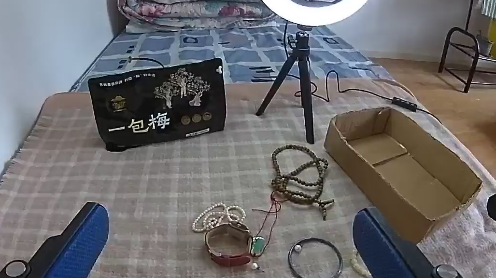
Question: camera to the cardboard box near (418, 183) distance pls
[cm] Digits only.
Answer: 42.5

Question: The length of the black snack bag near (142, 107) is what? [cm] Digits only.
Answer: 23.4

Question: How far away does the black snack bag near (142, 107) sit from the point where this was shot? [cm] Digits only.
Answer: 49.9

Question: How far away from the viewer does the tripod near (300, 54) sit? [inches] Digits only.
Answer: 20.6

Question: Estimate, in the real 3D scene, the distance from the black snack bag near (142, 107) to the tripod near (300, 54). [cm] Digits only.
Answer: 29.7

